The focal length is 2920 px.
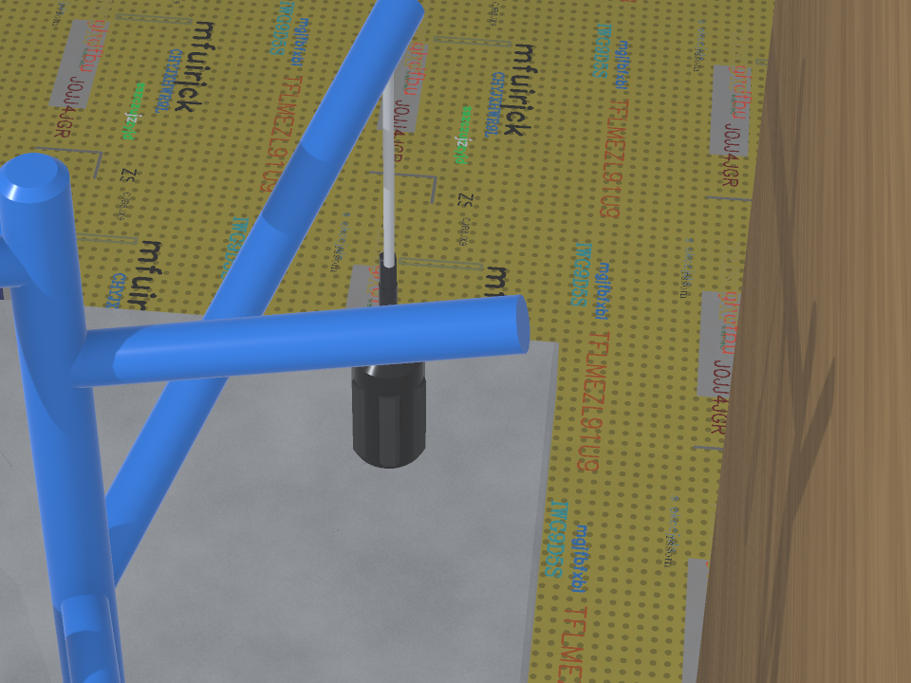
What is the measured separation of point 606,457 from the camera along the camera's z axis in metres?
2.311

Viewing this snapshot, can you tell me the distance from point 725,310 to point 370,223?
31.4 centimetres

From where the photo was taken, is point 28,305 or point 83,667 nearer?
point 28,305

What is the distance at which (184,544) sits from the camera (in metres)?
1.056

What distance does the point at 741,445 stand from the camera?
3.311ft

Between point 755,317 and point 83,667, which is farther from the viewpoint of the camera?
point 755,317

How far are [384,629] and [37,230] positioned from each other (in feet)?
1.660

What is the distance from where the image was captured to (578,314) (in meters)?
2.423

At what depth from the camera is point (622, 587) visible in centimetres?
221.8

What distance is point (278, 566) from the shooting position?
104.9 cm

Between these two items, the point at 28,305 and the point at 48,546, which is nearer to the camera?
the point at 28,305

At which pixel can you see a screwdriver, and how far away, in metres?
[389, 400], 0.769 metres

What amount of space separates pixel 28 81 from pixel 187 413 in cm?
202.3

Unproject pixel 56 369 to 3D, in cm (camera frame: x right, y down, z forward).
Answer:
(-7.7, 0.5, 56.8)

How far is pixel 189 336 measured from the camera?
0.563 metres

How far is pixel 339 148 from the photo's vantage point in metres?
0.672

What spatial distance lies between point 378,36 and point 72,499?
5.85 inches

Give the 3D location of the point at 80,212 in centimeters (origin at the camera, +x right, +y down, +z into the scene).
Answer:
(-32.1, -11.0, 250.1)
